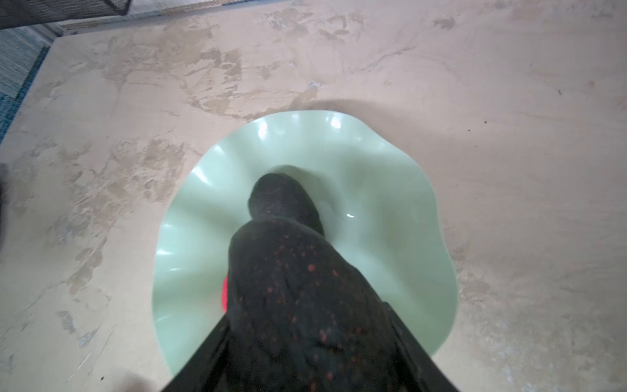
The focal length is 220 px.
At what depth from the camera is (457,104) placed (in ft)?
0.741

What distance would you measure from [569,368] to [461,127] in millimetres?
191

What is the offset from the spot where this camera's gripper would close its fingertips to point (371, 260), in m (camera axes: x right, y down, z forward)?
(0.056, 0.006, 0.101)

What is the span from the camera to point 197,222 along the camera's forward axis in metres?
0.203

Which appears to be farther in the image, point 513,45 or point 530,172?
point 513,45

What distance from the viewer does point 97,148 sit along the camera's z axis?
0.339m

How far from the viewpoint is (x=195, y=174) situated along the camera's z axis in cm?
20.3

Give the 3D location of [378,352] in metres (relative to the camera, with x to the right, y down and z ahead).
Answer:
(0.019, 0.041, 0.061)

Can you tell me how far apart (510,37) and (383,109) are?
14.7 centimetres

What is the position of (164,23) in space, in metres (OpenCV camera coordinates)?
(-0.256, -0.278, 0.386)

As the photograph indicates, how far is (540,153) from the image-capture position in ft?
0.644

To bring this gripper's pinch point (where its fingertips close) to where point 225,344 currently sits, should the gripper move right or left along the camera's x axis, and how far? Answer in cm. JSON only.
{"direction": "left", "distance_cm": 2.5}

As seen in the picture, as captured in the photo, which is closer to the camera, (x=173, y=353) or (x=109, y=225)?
(x=173, y=353)

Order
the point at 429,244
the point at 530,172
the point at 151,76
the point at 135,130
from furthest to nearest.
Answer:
1. the point at 151,76
2. the point at 135,130
3. the point at 530,172
4. the point at 429,244

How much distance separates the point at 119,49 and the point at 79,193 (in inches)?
10.05

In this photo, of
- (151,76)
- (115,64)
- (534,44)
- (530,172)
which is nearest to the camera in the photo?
(530,172)

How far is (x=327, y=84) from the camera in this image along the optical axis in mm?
270

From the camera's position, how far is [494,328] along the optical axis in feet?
0.563

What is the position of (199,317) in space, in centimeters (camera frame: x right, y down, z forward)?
(-9.4, 9.8, 18.7)

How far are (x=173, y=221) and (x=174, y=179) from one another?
0.118m

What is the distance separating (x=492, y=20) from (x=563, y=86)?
9.9 cm

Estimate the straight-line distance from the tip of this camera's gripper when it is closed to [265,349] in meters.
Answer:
0.041

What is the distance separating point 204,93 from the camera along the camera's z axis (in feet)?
1.035

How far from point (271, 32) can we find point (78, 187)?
355 millimetres

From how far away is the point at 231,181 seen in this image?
0.214m

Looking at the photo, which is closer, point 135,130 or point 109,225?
point 109,225

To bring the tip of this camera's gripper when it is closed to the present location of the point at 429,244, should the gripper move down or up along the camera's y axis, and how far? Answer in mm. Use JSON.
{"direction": "up", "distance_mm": 19}
